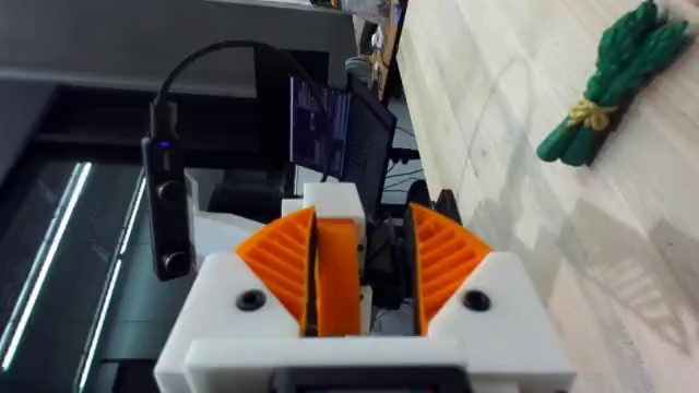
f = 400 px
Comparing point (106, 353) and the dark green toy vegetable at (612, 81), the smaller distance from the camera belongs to the dark green toy vegetable at (612, 81).
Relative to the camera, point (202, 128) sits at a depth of 3.0 metres.
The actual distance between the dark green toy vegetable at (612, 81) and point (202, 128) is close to 3.1 metres.
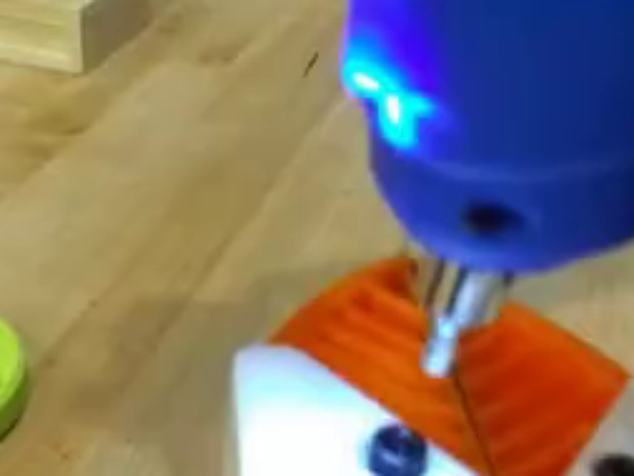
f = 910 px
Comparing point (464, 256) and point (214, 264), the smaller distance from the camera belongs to point (464, 256).
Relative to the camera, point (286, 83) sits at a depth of 0.7 metres.
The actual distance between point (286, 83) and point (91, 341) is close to 0.3 metres.
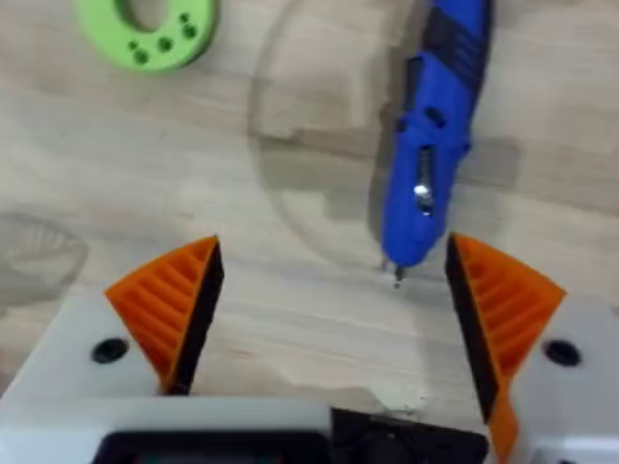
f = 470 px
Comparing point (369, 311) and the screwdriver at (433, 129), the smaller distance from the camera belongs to the screwdriver at (433, 129).
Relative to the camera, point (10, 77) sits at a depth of 0.4 metres.
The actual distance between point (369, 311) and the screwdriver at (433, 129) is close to 0.2 metres.
